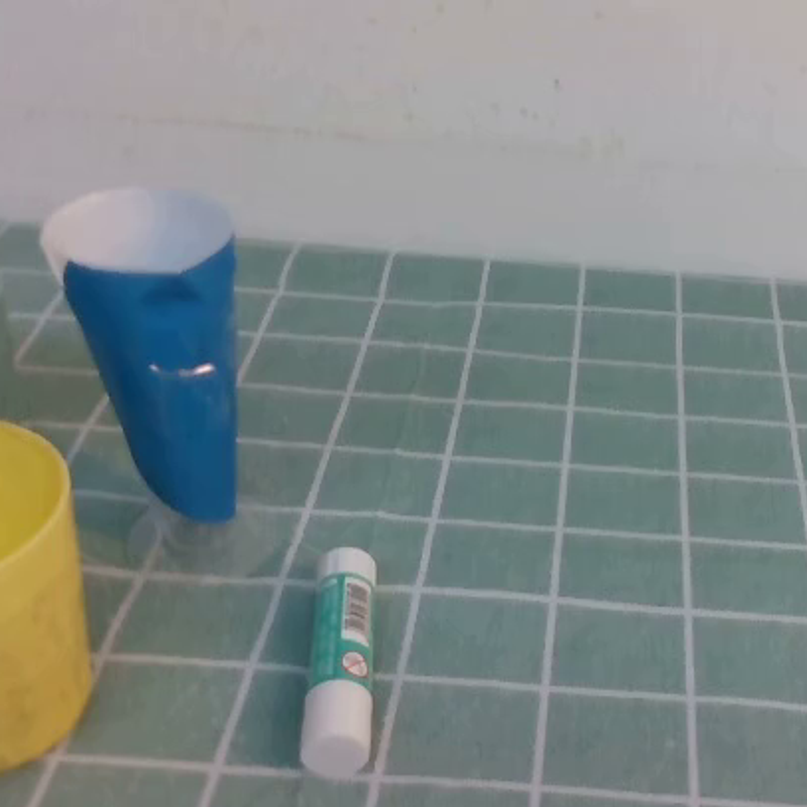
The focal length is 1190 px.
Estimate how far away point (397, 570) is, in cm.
44.2
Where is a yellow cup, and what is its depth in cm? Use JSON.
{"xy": [6, 597], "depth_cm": 31.5}
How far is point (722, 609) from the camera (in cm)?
44.0
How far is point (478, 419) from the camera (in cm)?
51.9
